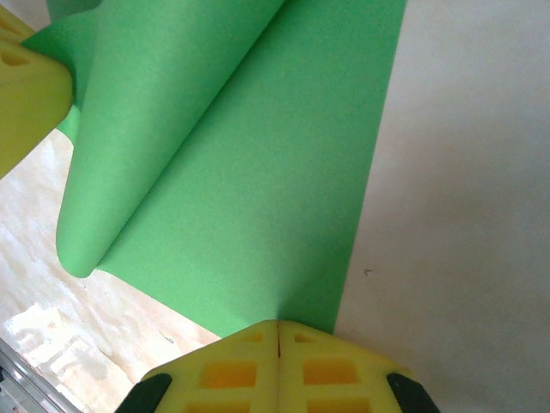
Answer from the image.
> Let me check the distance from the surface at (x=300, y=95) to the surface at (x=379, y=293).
about 4.4 centimetres
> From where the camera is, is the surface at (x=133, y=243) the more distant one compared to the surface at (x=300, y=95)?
yes
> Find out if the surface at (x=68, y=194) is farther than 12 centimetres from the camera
no
